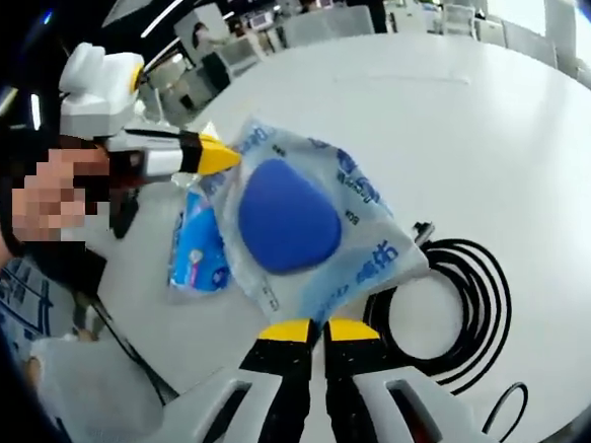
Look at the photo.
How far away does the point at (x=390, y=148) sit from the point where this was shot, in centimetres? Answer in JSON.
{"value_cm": 22.6}
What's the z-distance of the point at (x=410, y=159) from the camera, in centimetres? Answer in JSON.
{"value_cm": 20.8}
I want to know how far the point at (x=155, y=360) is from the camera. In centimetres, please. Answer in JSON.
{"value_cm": 18.5}
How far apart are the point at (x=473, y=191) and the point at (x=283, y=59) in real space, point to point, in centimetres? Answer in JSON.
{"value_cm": 83.4}
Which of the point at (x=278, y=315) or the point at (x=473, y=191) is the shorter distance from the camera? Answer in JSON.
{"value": "point at (x=278, y=315)"}
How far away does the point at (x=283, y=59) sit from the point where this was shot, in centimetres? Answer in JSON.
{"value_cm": 67.3}
